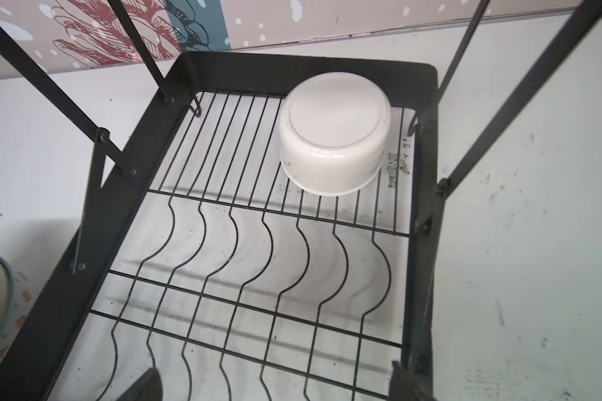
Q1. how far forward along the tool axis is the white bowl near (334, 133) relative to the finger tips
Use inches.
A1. 6.9 inches

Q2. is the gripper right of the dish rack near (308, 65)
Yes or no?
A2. no

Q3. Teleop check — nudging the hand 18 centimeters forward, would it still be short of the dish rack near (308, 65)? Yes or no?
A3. yes

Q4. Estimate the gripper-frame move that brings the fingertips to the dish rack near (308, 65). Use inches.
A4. right: 1.5 inches, up: 4.3 inches, forward: 10.6 inches

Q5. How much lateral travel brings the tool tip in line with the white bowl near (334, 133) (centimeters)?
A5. right: 5.3 centimeters

